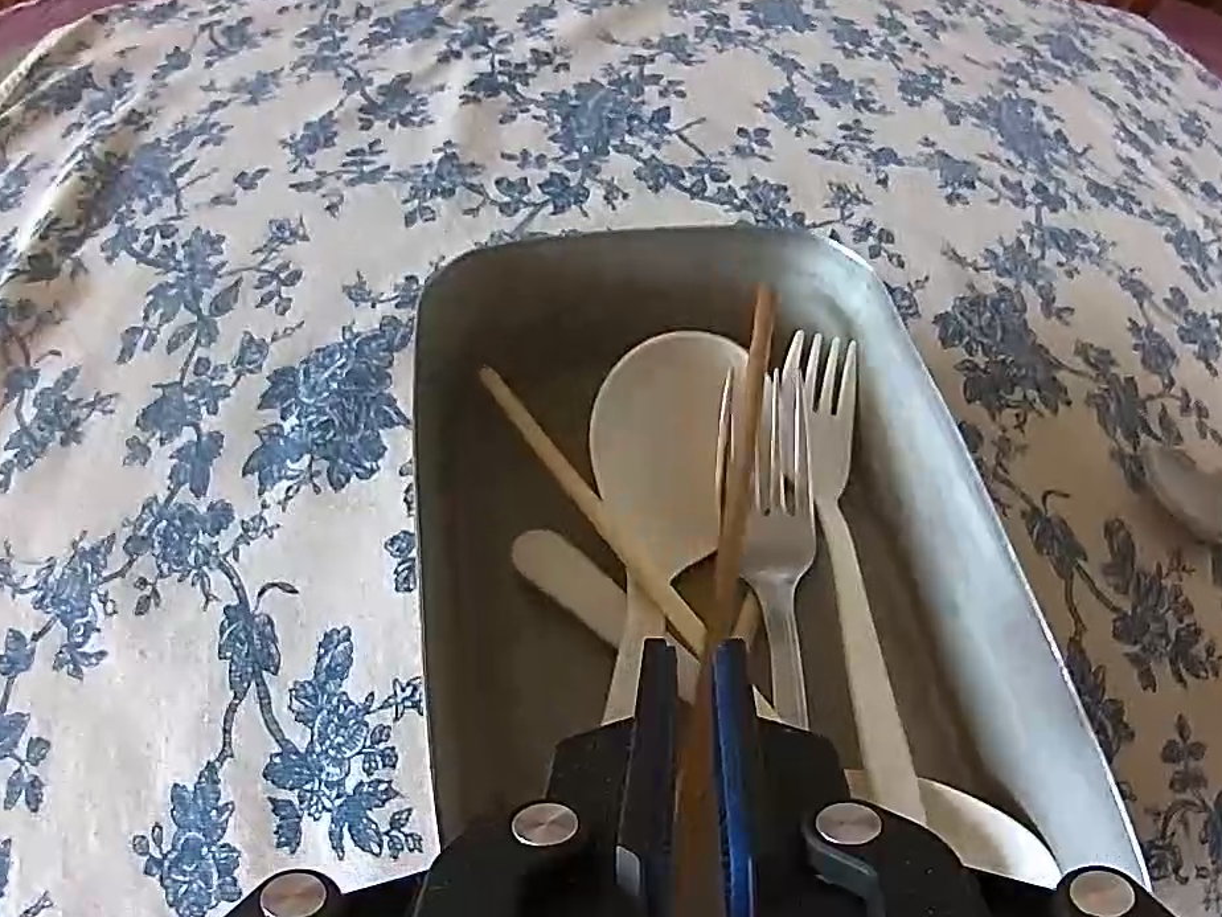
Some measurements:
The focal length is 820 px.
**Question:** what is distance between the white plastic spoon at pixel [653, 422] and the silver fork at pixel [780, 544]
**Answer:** 45 mm.

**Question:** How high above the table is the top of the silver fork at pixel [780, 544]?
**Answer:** 29 mm.

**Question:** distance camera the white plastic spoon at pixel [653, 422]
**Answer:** 210 mm.

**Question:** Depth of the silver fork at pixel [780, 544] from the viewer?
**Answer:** 209 mm.

